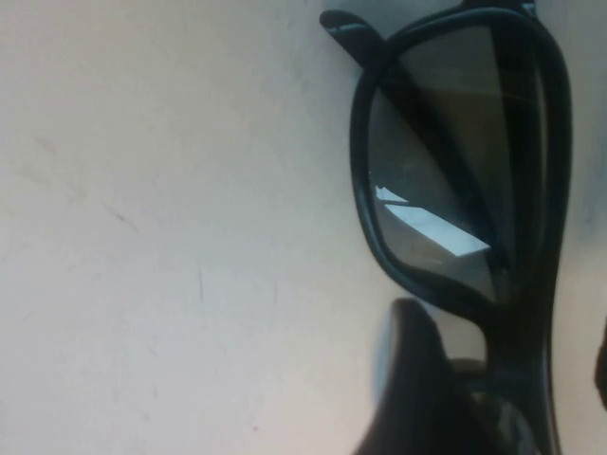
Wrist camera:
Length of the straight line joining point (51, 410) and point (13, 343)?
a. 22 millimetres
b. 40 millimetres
a

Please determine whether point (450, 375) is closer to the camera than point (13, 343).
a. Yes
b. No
a

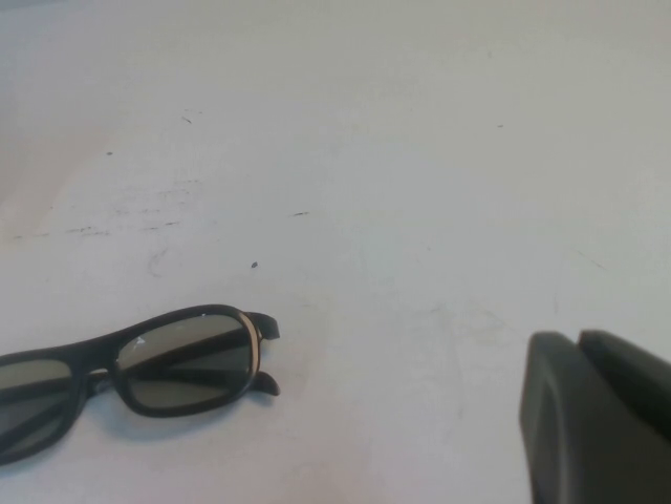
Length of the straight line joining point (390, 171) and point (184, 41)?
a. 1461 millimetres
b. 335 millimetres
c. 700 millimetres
b

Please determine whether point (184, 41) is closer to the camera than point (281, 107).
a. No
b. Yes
a

